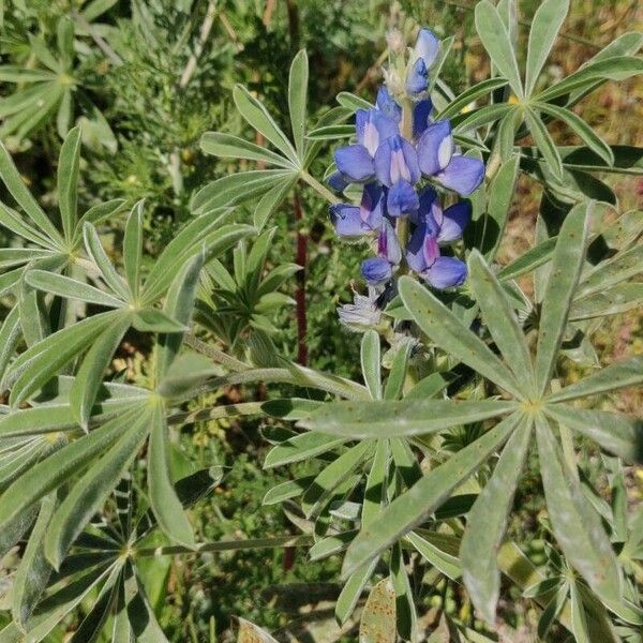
Prompt: Measure the straight-line distance from the blue flower spike near (405,183) to the green stem near (226,547).
Response: Somewhere around 13.6cm.

Prompt: How far from the green leaflet near (400,416) is the spot at pixel (126,405)?
Response: My estimate is 7.5cm.

Prompt: I'm trying to figure out if the green stem near (226,547) or the blue flower spike is closer to the camera. Which?
Response: It looks like the blue flower spike is nearer.

Prompt: Distance, the spot at pixel (400,417) to the spot at pixel (74,226)?
Response: Best guess: 13.3cm.

